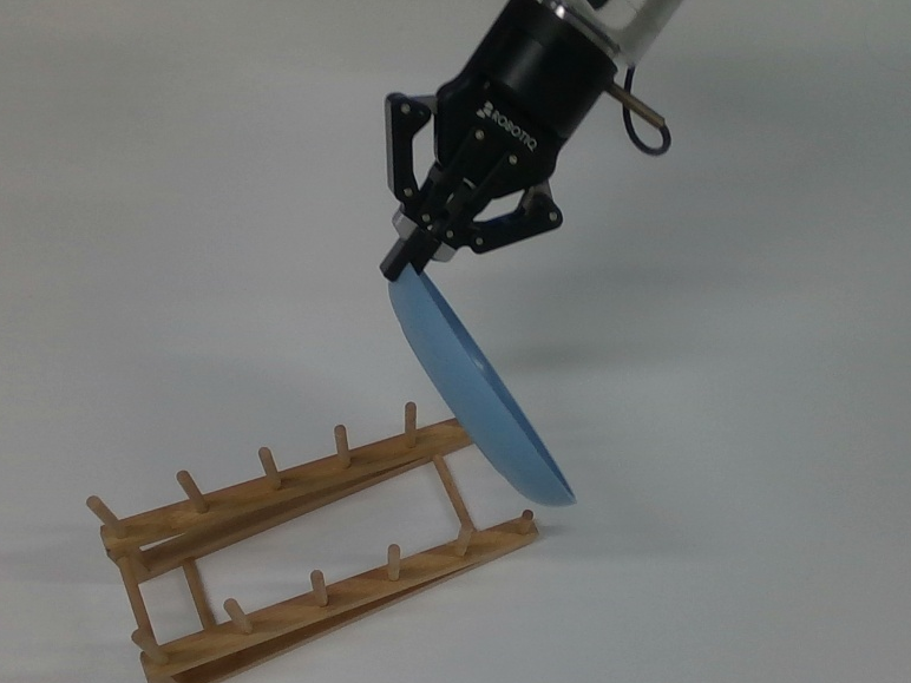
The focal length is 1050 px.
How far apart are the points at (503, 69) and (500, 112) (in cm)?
3.0
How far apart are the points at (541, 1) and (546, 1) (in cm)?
0.4
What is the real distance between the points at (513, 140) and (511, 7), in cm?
7.4
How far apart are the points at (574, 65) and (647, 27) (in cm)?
4.7
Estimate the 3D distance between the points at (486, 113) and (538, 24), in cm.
5.8
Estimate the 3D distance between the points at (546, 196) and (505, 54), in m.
0.093
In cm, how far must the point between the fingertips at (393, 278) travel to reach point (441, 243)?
3.7
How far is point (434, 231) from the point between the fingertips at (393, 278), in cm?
3.9
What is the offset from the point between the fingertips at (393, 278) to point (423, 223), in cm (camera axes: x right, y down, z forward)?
1.8, -3.1, -2.1
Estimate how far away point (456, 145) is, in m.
0.612
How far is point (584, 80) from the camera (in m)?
0.592
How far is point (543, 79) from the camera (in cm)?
58.4
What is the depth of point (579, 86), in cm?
59.3
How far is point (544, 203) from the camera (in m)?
0.642
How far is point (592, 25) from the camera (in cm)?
58.3
